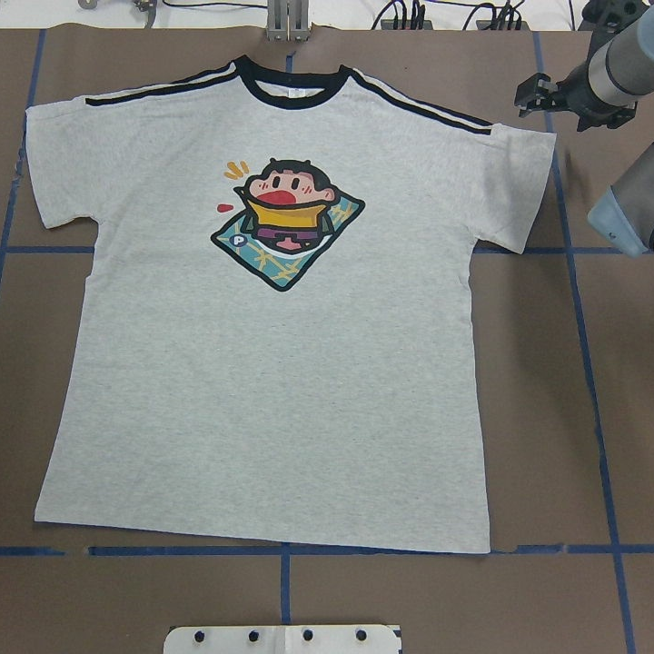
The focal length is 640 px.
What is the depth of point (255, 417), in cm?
81.2
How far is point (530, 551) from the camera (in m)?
0.76
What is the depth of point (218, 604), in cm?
73.4
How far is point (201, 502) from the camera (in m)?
0.77
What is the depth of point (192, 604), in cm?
73.7
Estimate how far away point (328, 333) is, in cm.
85.4
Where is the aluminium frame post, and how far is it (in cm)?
(287, 19), 99.0 cm
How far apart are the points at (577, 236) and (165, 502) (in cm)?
67.1
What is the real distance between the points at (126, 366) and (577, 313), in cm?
61.0
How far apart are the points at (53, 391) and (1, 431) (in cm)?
7.7
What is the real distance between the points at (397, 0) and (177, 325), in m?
0.74
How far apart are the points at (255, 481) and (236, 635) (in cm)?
17.1
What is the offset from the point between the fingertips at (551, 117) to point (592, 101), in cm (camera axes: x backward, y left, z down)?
15.6, 1.2, 3.2
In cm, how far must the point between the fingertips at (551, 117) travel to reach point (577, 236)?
17.8
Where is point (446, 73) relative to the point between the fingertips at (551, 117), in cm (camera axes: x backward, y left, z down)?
-9.4, 13.2, -10.2
